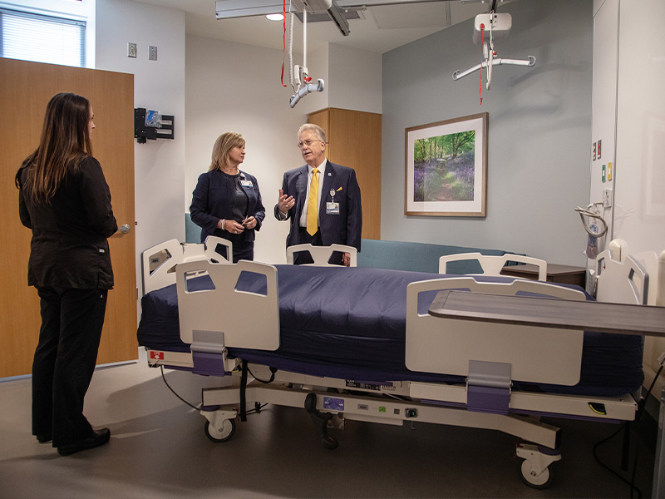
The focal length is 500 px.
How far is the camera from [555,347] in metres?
1.76

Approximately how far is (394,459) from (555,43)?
3.52 meters

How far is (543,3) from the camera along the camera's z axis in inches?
163

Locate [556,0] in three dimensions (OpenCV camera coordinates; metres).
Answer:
(1.82, -2.02, 4.04)

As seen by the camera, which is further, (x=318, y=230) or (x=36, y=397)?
(x=318, y=230)

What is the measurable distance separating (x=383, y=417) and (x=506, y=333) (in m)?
0.68

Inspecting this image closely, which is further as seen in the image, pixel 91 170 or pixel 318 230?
pixel 318 230

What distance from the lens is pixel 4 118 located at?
333 cm

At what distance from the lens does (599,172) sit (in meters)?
3.24

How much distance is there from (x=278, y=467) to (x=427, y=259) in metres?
2.85

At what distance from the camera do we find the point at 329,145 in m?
5.61

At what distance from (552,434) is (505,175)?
3055 millimetres

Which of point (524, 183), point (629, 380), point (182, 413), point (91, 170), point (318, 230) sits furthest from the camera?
point (524, 183)

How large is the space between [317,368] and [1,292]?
2525 millimetres

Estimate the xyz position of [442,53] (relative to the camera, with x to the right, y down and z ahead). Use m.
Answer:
(1.14, -2.03, 5.15)

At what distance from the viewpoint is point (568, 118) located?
3979 mm

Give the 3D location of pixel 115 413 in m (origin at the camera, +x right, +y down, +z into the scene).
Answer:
(-1.25, 0.94, 2.85)

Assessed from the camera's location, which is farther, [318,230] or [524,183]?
[524,183]

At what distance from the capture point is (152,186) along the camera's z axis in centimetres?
457

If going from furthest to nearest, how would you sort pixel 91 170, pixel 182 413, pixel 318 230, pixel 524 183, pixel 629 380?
pixel 524 183, pixel 318 230, pixel 182 413, pixel 91 170, pixel 629 380

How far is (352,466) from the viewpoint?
2.24 meters

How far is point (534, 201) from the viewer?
4.31m

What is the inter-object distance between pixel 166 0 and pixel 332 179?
242 centimetres
